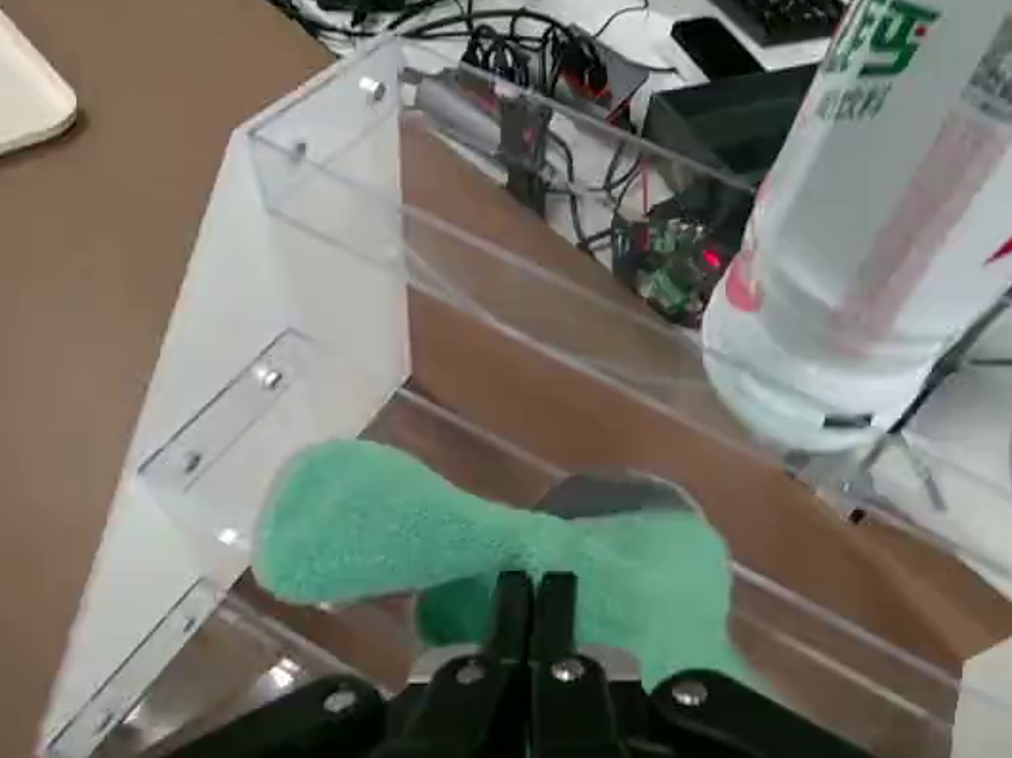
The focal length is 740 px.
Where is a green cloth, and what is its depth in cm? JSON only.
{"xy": [361, 522], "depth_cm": 15.7}
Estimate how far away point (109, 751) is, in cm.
30.1
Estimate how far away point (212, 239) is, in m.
0.234
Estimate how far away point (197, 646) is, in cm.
33.0
